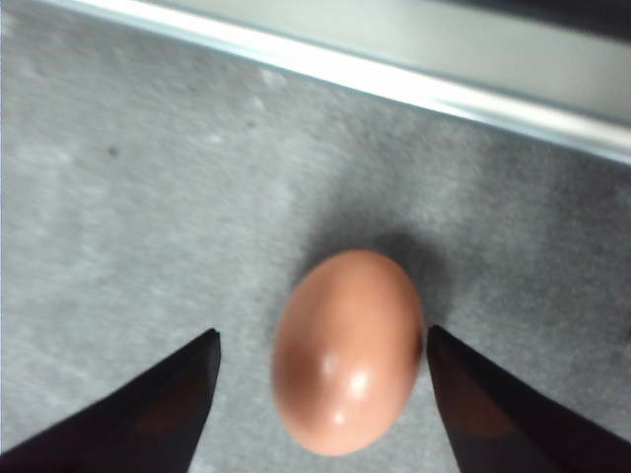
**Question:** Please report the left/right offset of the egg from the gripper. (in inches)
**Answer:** right by 0.2

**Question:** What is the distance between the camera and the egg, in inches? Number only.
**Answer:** 4.6

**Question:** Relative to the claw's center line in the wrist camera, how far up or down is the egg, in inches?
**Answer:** up by 0.2

